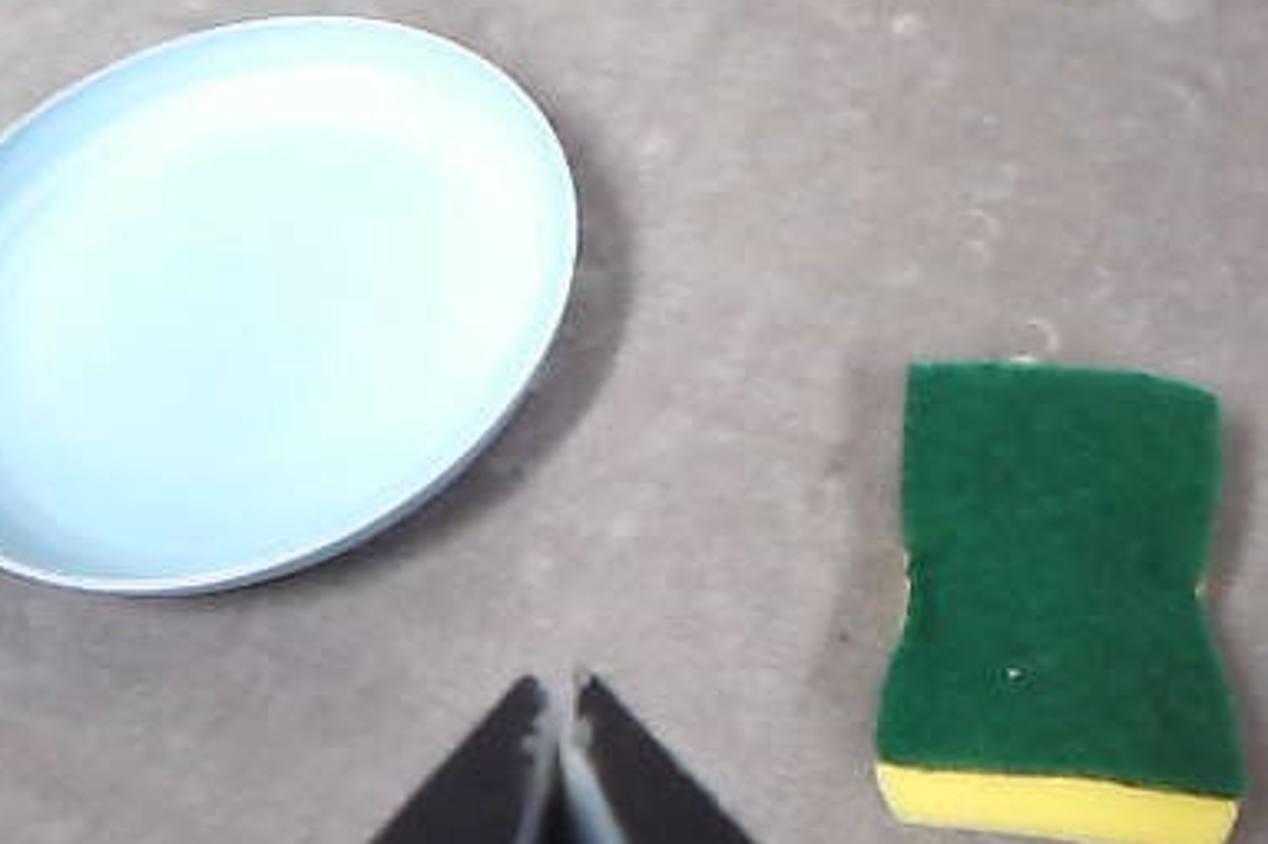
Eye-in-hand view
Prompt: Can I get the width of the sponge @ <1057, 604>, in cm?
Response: 6.2 centimetres

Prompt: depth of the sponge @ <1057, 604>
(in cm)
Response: 31.0 centimetres

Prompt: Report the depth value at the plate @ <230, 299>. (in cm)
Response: 43.2 centimetres

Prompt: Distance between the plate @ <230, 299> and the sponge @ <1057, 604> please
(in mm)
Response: 244 millimetres

